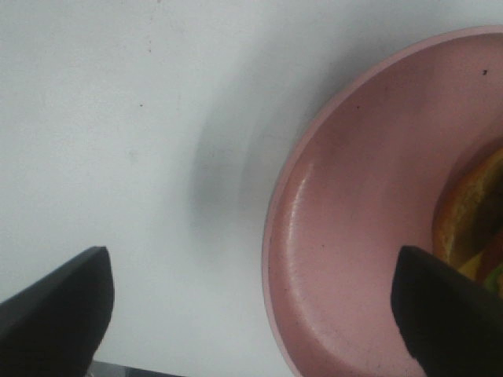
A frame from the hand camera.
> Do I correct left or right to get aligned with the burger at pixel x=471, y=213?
Right.
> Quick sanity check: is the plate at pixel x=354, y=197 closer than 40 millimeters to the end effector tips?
No.
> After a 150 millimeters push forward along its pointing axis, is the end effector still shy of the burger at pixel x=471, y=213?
No.
